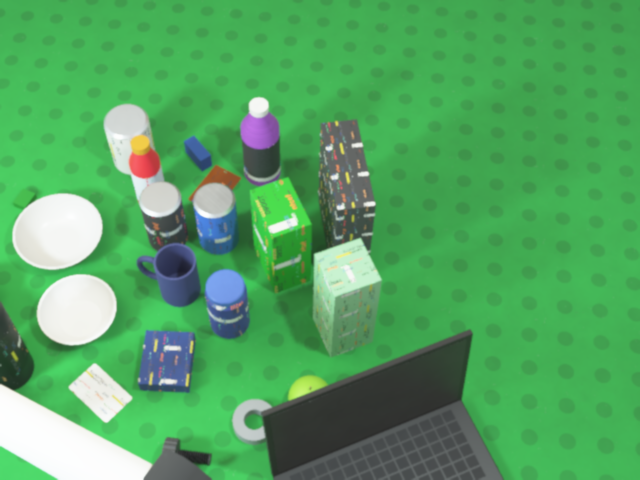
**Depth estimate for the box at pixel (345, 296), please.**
around 4.5 ft

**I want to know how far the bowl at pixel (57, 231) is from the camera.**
around 5.4 ft

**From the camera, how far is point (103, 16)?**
around 6.2 ft

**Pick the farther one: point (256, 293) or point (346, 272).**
point (256, 293)

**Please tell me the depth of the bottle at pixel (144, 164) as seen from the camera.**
around 5.1 ft

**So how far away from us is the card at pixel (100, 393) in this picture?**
around 4.9 ft

